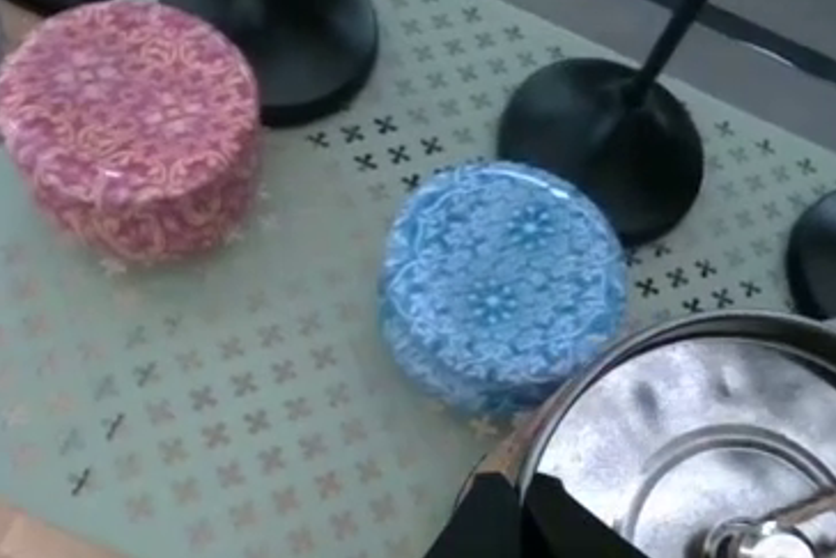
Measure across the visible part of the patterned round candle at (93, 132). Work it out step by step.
True size ≈ 5.8 cm
Edges: (1, 132), (258, 132)
Size in pixels = 258 − 1 = 257 px
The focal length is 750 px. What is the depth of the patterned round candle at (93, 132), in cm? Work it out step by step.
Depth = focal length × true size ÷ size in pixels = 750 × 5.8 ÷ 257 = 16.9 cm
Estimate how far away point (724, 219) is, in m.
0.249
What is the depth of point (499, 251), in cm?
18.7
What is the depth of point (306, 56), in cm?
22.8
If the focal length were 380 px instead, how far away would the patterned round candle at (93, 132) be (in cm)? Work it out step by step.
Depth = focal length × true size ÷ size in pixels = 380 × 5.8 ÷ 257 = 8.6 cm
